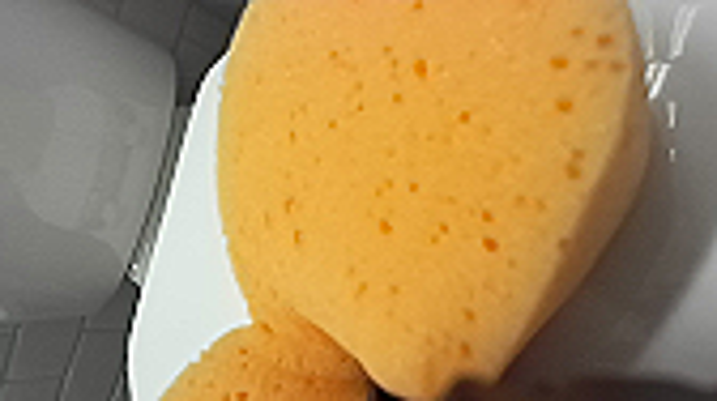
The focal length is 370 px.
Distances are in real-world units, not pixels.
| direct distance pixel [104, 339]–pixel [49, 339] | 8 cm |
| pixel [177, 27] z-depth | 58 cm |
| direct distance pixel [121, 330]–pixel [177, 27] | 50 cm |
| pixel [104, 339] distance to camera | 61 cm |
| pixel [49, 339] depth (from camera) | 55 cm |
